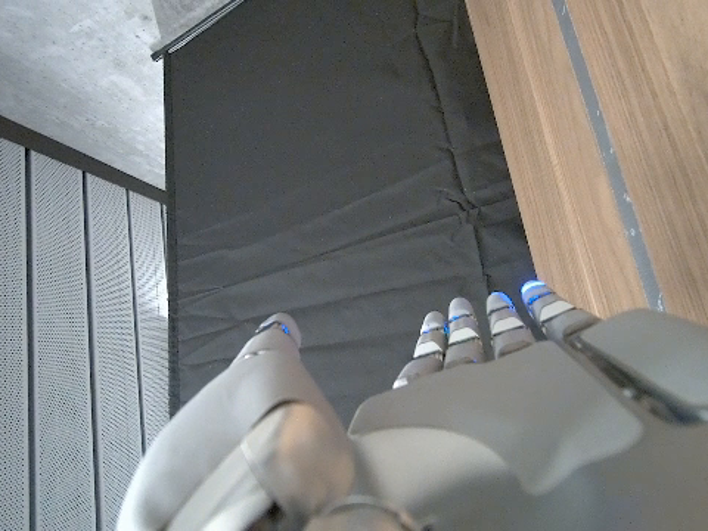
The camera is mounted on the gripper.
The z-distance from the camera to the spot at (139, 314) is 164cm.
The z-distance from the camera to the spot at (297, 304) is 75cm.
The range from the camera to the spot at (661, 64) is 17cm.
